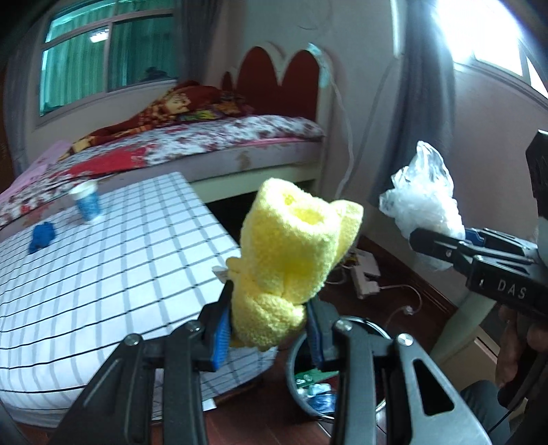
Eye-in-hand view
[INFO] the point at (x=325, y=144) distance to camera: 95.8 cm.
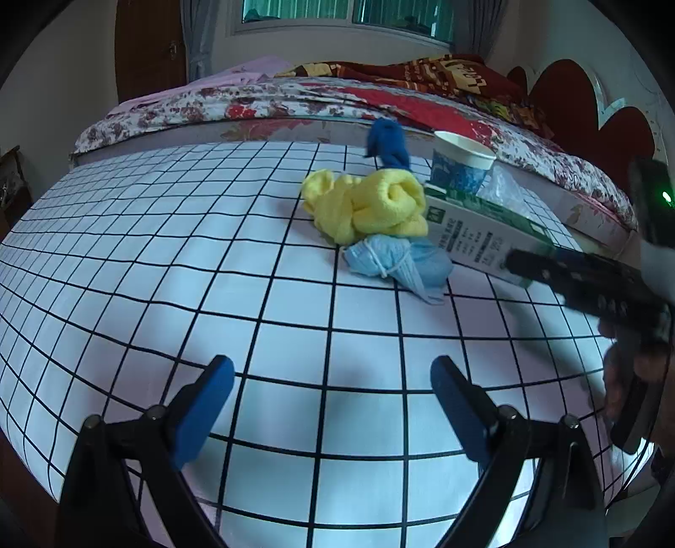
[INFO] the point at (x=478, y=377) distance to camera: 14.0 cm.
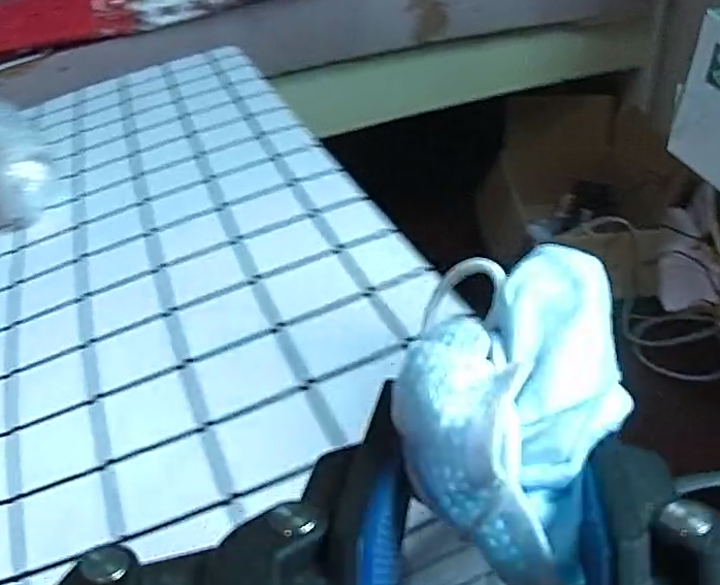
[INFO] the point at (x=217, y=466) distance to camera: 23.2 cm.
